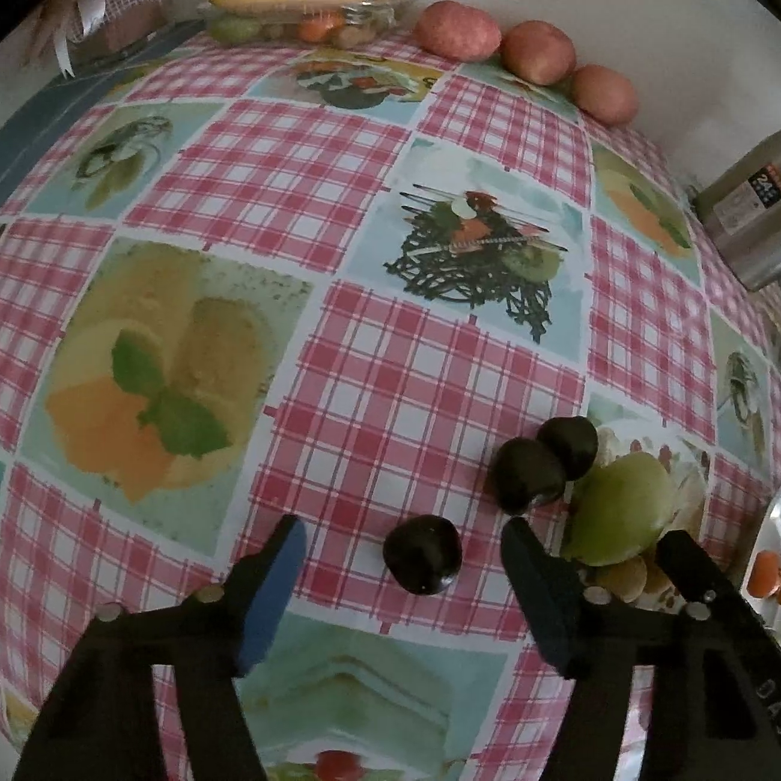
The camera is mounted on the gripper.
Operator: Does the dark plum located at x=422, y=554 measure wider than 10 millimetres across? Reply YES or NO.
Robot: YES
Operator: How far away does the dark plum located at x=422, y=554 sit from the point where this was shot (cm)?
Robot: 11.0 centimetres
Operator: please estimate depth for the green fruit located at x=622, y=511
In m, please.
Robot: 0.116 metres
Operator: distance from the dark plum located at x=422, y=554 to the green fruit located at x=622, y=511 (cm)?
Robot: 7.6 centimetres
